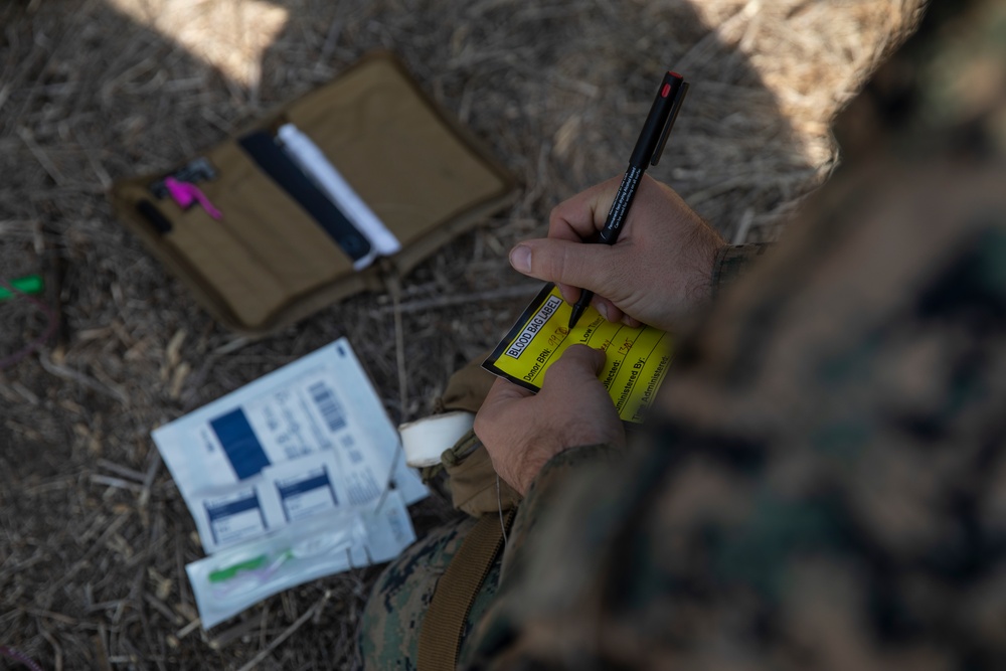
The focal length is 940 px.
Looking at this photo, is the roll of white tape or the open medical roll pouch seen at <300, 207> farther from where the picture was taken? open medical roll pouch
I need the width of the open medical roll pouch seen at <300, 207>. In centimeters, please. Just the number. 16.7
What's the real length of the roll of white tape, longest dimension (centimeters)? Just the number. 4.7
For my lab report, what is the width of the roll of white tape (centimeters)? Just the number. 2.9
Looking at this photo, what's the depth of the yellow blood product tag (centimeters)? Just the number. 53.2
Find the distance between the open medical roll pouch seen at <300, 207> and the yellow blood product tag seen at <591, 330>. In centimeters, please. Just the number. 35.4
